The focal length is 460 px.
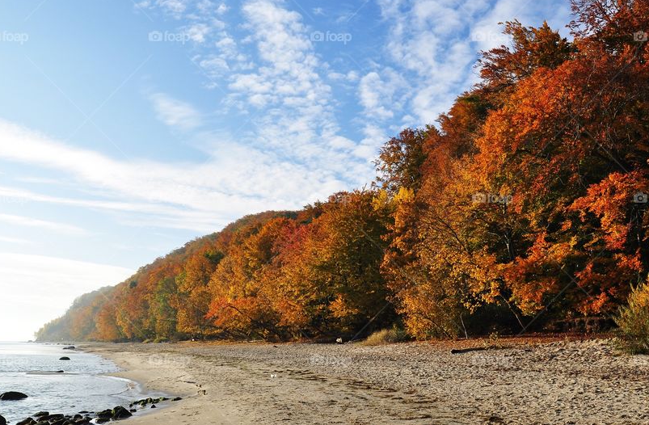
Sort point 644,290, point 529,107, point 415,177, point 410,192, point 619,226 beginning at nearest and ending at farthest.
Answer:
1. point 644,290
2. point 619,226
3. point 529,107
4. point 410,192
5. point 415,177

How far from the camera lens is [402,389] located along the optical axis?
14.2m

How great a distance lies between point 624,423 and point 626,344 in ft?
31.2

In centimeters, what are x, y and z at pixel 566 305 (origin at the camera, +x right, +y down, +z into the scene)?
(1282, 494, 2466)

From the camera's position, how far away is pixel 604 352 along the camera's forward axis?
54.8ft

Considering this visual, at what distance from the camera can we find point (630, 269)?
72.5 ft

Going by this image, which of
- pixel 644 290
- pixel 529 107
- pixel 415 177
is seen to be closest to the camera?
pixel 644 290

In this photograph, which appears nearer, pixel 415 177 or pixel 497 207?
pixel 497 207

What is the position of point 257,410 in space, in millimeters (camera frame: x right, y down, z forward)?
(-1798, 5282, 12284)

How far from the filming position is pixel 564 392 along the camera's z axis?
1127 cm

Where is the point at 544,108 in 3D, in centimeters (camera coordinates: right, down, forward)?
(1206, -570, 2552)

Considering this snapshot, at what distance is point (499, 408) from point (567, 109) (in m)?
20.2

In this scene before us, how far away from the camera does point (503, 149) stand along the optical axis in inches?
1071

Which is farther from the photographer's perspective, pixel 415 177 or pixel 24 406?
pixel 415 177

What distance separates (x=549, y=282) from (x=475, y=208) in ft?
21.5

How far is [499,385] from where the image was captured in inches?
519

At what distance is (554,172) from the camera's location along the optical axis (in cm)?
2508

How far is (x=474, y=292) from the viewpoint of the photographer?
27.2m

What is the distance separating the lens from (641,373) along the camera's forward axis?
41.8ft

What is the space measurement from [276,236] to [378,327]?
105ft

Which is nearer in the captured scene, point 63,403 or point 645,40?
point 63,403

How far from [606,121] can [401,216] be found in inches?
656

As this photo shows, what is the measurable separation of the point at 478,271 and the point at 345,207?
1972 centimetres
